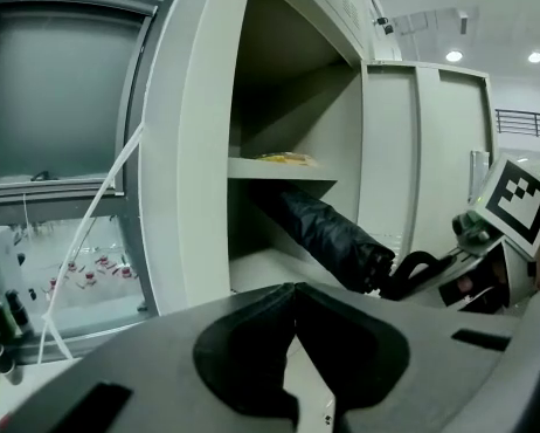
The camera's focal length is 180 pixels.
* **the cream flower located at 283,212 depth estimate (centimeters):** Not visible.
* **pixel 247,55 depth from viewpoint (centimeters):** 26.9
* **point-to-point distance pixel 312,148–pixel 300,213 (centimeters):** 19.9
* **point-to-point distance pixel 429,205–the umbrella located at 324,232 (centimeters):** 20.6
